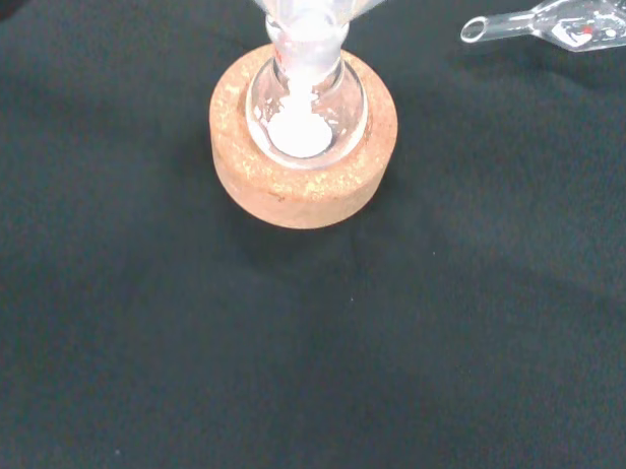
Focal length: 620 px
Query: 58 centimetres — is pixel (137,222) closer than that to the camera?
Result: yes
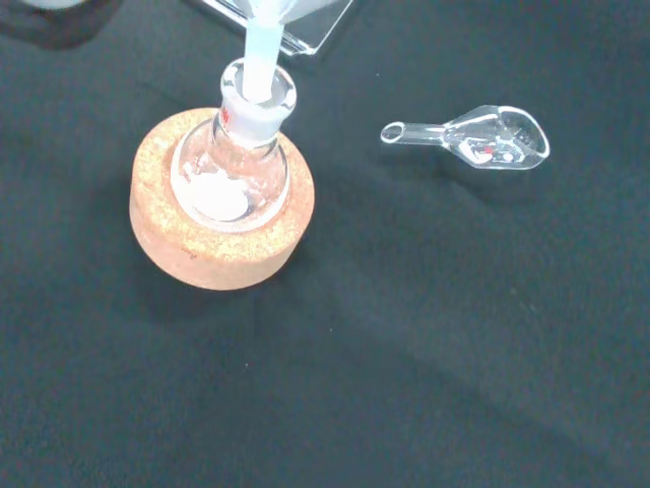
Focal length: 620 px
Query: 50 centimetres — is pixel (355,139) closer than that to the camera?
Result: yes
